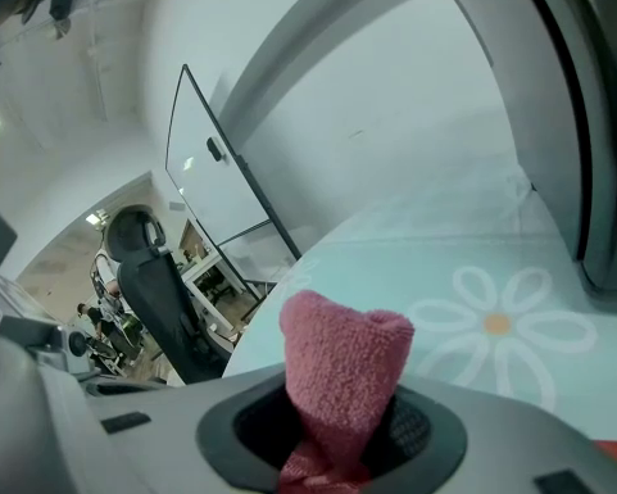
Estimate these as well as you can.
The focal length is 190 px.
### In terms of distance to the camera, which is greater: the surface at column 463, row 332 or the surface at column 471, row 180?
surface at column 471, row 180

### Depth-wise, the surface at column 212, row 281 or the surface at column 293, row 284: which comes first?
surface at column 293, row 284

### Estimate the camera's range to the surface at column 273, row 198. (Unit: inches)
50.9

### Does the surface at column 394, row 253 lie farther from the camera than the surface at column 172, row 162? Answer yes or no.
no

